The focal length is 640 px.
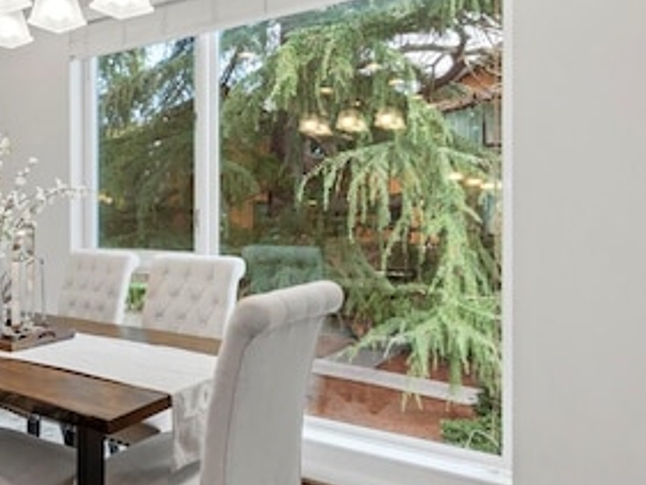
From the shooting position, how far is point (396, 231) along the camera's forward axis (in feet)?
9.62

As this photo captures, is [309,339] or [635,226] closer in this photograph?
[309,339]

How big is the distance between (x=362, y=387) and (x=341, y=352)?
177 millimetres

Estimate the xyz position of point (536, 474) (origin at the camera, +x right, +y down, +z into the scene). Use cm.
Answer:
(73, 84, 260)

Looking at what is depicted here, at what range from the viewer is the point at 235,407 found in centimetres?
146

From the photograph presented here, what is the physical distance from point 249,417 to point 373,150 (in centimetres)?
169

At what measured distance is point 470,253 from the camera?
2824 millimetres

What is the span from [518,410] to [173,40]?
2.32m

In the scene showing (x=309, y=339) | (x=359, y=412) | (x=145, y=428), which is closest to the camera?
(x=309, y=339)

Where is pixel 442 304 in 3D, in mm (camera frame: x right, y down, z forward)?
(461, 256, 2887)

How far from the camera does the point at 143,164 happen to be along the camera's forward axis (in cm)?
346

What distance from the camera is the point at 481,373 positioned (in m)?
2.86

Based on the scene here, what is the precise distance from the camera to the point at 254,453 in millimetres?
1580

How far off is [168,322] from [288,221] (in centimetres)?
82

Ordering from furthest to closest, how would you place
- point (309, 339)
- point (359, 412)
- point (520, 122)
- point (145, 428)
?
point (359, 412) → point (520, 122) → point (145, 428) → point (309, 339)

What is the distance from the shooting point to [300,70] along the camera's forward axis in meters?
3.08

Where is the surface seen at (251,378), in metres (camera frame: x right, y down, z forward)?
(-0.17, 0.31, 1.48)

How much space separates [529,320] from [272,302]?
146 cm

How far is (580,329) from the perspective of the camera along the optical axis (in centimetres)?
253

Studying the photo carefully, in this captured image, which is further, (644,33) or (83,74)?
(83,74)

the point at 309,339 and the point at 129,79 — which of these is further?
the point at 129,79

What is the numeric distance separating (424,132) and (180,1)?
1.38 meters

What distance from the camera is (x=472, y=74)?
278 centimetres
